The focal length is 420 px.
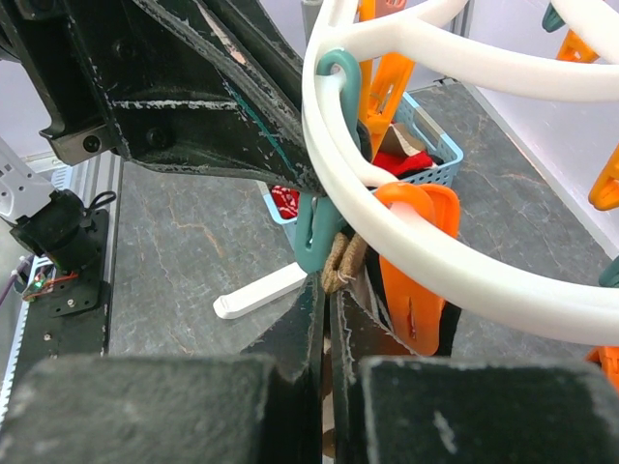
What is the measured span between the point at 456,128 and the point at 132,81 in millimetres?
727

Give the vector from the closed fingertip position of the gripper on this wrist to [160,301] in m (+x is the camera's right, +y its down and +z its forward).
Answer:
(-0.222, 0.083, 0.466)

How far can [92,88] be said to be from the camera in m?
0.145

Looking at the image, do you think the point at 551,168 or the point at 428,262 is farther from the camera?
the point at 551,168

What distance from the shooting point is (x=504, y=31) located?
2.368ft

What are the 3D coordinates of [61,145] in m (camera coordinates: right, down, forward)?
(-0.083, -0.029, 0.144)

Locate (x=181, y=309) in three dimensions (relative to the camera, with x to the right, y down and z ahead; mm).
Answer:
(-180, 110, 601)

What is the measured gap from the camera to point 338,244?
0.121 meters

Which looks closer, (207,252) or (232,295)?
(232,295)

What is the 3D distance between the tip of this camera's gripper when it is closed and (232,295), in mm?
447

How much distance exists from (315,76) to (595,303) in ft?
0.257

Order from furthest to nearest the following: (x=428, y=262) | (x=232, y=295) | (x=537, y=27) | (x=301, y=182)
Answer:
(x=537, y=27) > (x=232, y=295) > (x=301, y=182) > (x=428, y=262)

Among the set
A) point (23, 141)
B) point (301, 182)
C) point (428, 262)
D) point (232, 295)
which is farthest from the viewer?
point (23, 141)

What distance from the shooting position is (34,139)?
0.850 metres

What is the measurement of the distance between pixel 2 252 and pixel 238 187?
39.7cm

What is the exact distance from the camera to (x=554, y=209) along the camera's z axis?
2.044 feet

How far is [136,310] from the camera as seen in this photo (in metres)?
0.609

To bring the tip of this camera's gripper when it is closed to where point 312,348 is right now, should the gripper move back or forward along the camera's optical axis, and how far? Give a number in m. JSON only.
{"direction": "back", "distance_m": 0.067}

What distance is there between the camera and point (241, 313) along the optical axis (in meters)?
0.575

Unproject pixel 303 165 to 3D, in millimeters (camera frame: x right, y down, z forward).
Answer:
(-2, -19, 121)

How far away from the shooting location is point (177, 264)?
2.142 ft

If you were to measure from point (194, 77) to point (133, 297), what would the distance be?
22.00 inches

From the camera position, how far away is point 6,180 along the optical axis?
1.658ft

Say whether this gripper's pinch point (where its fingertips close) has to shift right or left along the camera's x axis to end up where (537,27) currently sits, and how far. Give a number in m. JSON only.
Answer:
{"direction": "right", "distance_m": 0.356}

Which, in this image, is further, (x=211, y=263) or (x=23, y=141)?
(x=23, y=141)

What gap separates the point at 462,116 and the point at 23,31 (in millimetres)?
777

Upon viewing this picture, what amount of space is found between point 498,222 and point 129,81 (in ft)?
1.955
